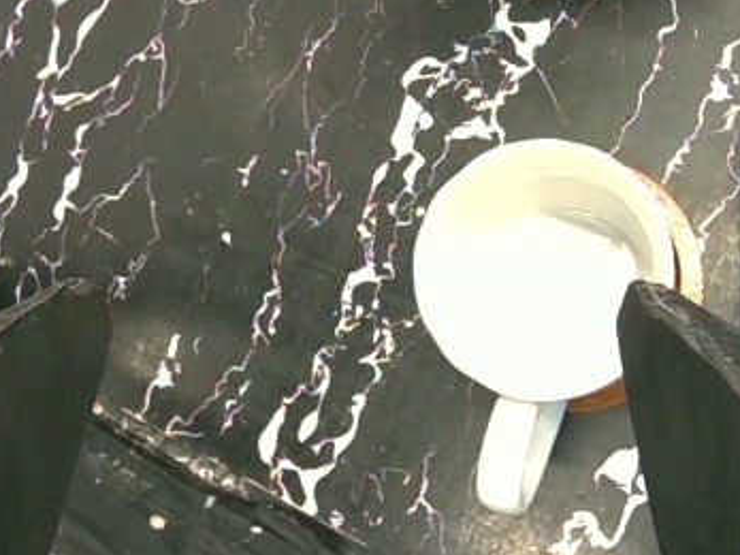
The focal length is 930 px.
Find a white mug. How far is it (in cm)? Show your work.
Location: (544, 225)
Opposite edges: (419, 240), (614, 378)
Apparent span = √((614 − 419)² + (378 − 240)²) = 239 px
Physical span ≈ 8.0 cm
Distance = focal length × physical span ÷ apparent span = 930 × 8.0 ÷ 239 = 31.1 cm
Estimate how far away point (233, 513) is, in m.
0.43
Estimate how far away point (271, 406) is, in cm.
43.0
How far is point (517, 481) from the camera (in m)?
0.31
